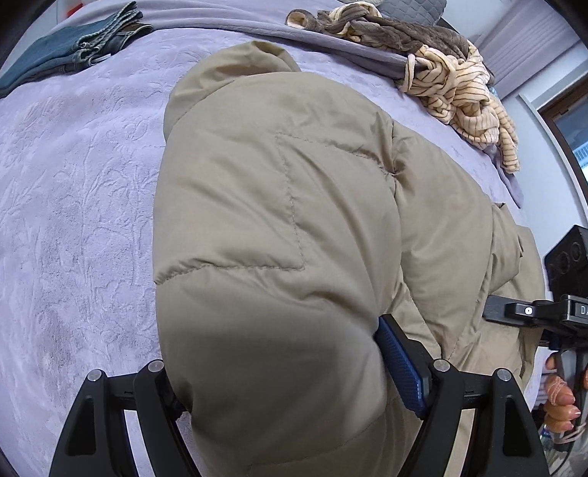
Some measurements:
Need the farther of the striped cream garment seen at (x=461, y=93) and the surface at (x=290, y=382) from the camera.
The striped cream garment seen at (x=461, y=93).
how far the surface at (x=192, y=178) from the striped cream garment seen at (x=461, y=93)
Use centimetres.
68.3 cm.
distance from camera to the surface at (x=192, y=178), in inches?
3.3 in.
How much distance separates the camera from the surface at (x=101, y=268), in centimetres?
12.2 cm.
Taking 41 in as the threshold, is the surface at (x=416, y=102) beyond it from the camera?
No.
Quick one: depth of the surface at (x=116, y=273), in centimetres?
12.5 cm.
